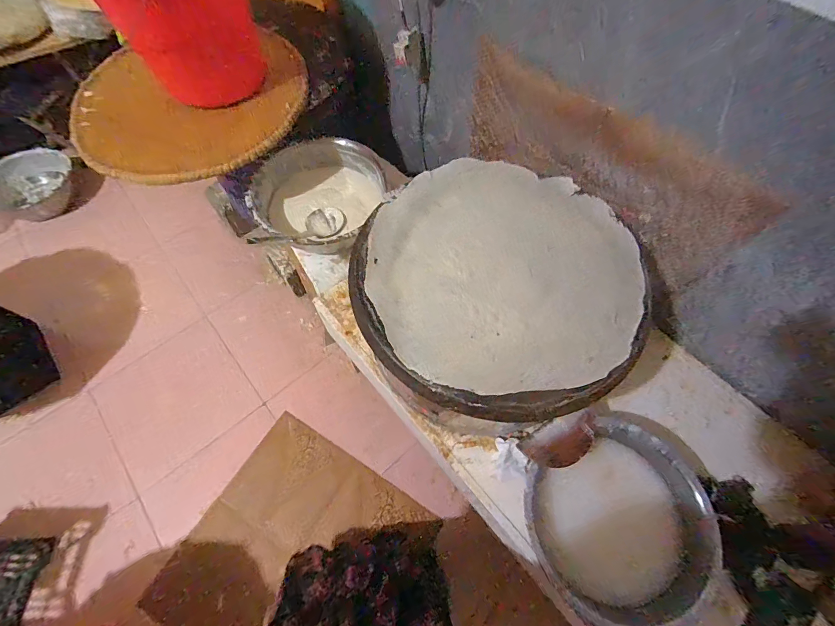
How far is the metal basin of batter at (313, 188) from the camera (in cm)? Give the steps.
Endpoints: (247, 192), (389, 192)
True size ≈ 41.7 cm
Apparent size = 389 − 247 = 142 px
Focal length ≈ 360 px
Distance = focal length × true size ÷ apparent size = 360 × 41.7 ÷ 142 = 105.7 cm
